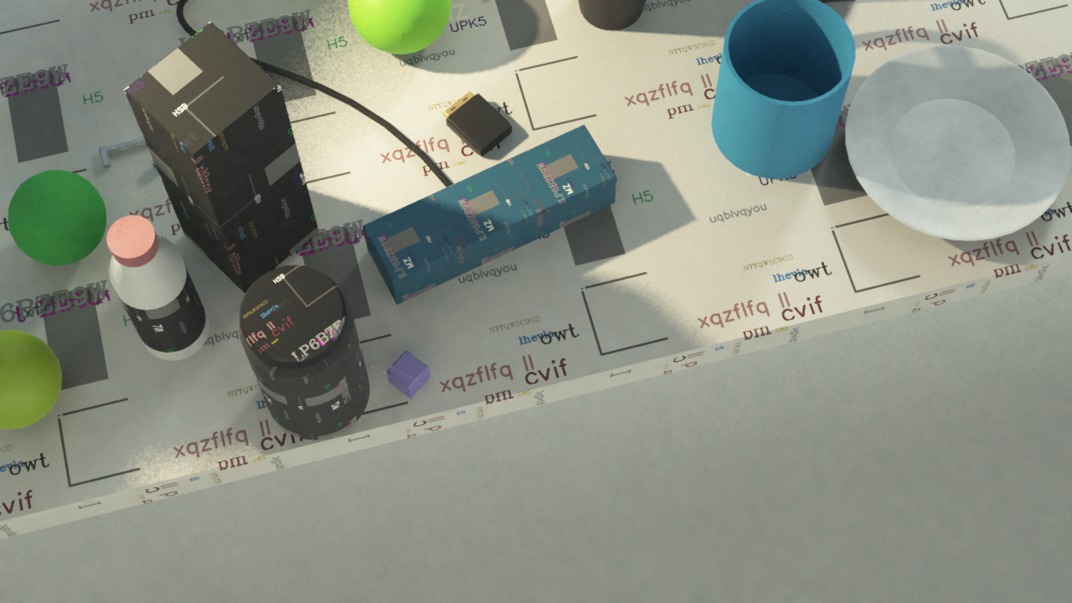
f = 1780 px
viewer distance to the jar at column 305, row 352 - 108 centimetres
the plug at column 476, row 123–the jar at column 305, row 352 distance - 28 centimetres
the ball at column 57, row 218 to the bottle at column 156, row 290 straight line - 12 centimetres
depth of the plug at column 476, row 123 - 129 centimetres
